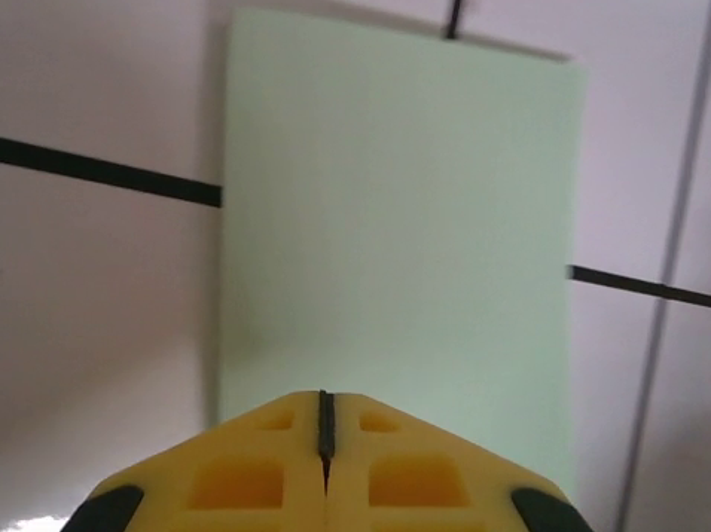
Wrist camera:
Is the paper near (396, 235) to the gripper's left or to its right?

Right.

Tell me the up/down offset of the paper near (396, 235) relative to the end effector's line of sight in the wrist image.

0.4 inches up.

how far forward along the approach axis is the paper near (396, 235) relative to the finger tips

~1.8 inches.

